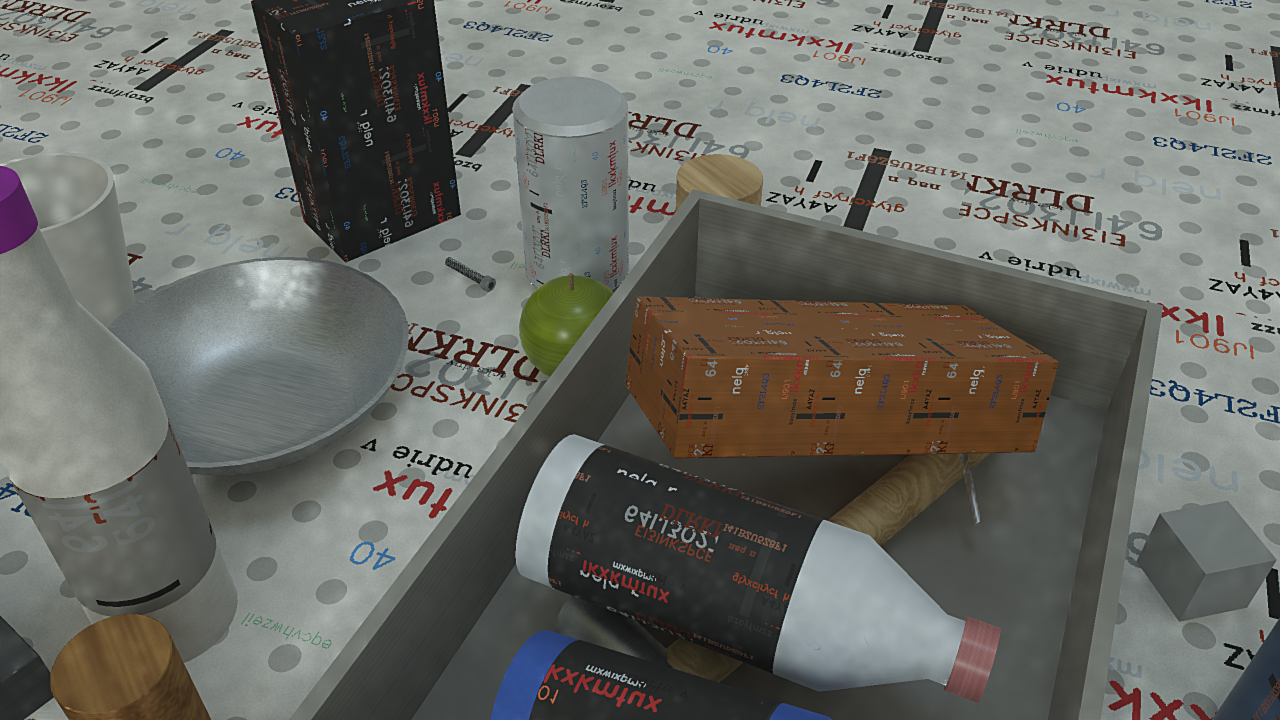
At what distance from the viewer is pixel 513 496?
498 mm

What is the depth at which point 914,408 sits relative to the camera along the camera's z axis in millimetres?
492

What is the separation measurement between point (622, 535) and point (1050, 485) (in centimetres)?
25.4

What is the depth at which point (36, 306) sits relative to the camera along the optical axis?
372 millimetres

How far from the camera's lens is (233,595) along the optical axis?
0.505 metres

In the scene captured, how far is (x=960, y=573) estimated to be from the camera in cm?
52.1

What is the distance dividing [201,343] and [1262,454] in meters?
0.590

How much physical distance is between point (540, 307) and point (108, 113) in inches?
18.66

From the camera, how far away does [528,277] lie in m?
0.688

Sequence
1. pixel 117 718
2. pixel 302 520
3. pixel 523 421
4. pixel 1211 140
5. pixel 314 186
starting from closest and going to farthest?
1. pixel 117 718
2. pixel 523 421
3. pixel 302 520
4. pixel 314 186
5. pixel 1211 140

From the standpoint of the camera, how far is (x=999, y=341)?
0.523 m

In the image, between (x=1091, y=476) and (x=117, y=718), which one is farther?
(x=1091, y=476)

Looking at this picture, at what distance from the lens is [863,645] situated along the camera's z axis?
1.351 ft

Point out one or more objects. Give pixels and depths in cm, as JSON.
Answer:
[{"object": "can", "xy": [573, 179], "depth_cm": 61.8}, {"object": "bowl", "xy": [266, 358], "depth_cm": 63.3}]

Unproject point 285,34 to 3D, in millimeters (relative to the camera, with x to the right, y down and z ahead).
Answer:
(-200, -184, 617)

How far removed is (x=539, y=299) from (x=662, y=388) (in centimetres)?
14.0

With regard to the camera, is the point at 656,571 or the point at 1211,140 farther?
the point at 1211,140

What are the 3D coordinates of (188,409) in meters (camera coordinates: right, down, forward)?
(-0.248, 0.027, 0.601)
